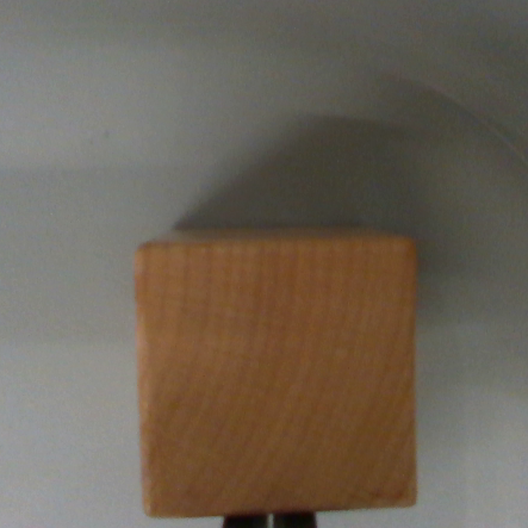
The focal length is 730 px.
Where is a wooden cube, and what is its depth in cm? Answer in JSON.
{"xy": [277, 331], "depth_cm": 11.3}
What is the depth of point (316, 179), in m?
0.154
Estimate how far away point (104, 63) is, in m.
0.149
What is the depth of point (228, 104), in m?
0.151
